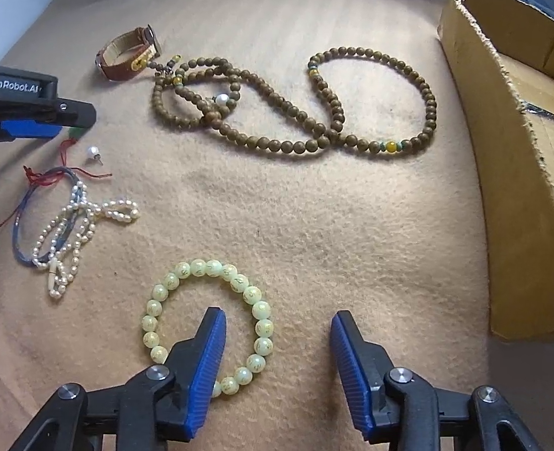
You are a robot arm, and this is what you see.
[INFO] distance from camera to the pearl stud located at (91, 151): 170 mm
[INFO] depth at the spot at (419, 163): 152 mm
[INFO] the spot at (296, 26) observed depth: 217 mm
[INFO] the open cardboard box located at (515, 169) z-depth: 97 mm
[INFO] spatial distance the pearl stud located at (91, 151) to the open cardboard box located at (515, 169): 234 mm
